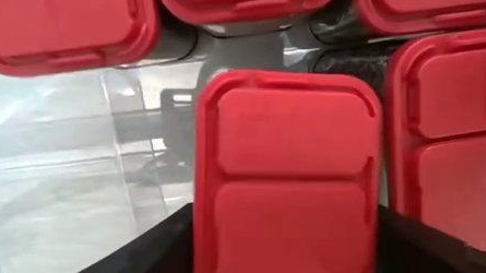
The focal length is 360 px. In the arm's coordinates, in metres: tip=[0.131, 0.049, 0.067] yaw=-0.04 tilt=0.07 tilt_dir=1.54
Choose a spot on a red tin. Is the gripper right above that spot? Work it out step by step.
Red tin: at (287, 194)
Going straight down, the gripper lands at: (286, 217)
Error right in the image: about -0.002 m
Error up in the image: about 0.015 m
Image right, in the arm's axes = (cos(yaw), sin(yaw)) = (cos(-0.04), sin(-0.04)) = (0.999, -0.040)
Image up, in the arm's axes = (-sin(yaw), cos(yaw)) = (0.040, 0.999)
Move = error right * image right + error up * image up = -0.002 * (0.999, -0.040) + 0.015 * (0.040, 0.999) = (-0.001, 0.015) m
Target = tip + move = (0.131, 0.049) + (-0.001, 0.015) = (0.130, 0.064) m
Length of the move = sqrt((-0.001)^2 + 0.015^2) = 0.015 m
Lined up (within 0.02 m)? 0.015 < 0.02, so yes
